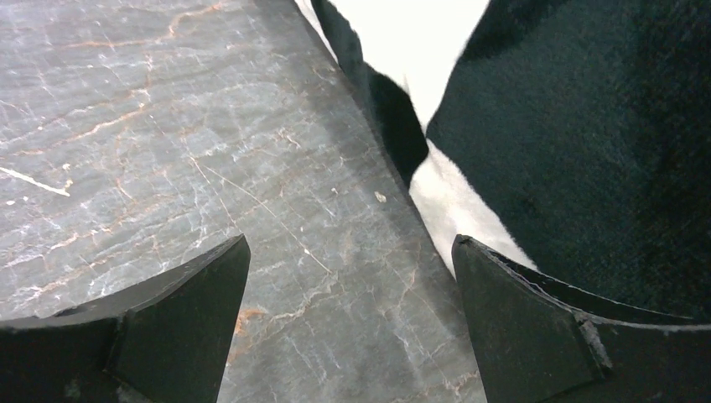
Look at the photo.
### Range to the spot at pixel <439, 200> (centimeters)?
20.2

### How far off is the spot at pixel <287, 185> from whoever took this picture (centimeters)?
25.5

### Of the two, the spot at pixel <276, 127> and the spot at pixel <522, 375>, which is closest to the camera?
spot at pixel <522, 375>

